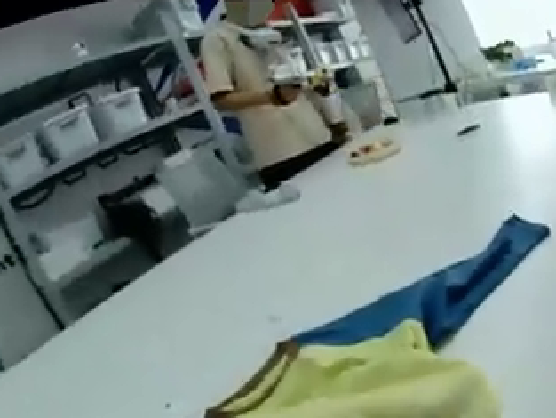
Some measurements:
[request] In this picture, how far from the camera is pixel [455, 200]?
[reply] That's 686 millimetres.
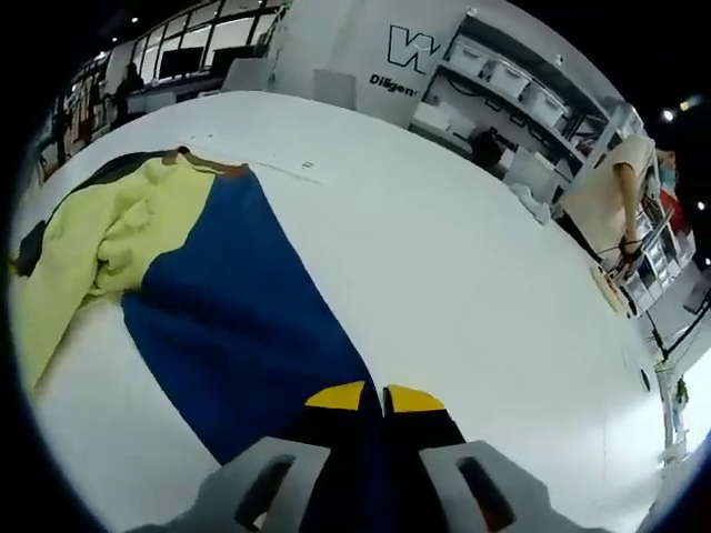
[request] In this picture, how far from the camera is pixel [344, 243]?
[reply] That's 197 millimetres.
